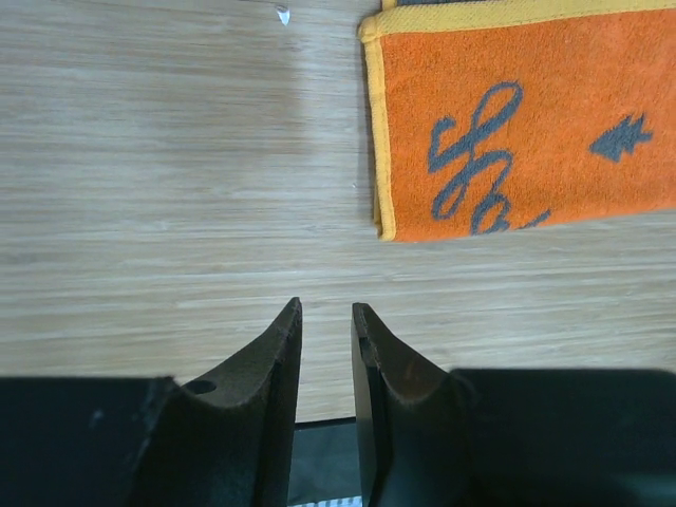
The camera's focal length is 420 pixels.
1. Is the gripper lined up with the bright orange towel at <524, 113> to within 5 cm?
no
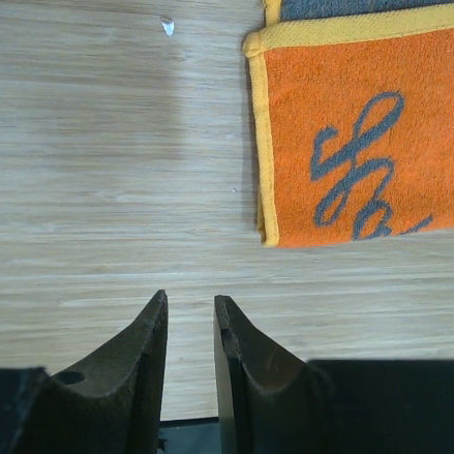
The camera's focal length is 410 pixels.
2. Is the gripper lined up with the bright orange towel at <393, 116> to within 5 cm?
no
